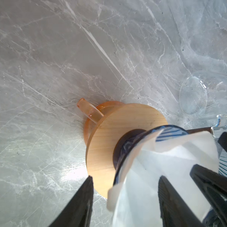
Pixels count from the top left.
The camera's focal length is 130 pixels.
how far forward must the claw go to be level with the wooden collar located at (116, 133)

6.0 cm

What is the lateral distance, with direction, from the gripper tips to the wooden collar located at (116, 133)?

1.0 cm to the left

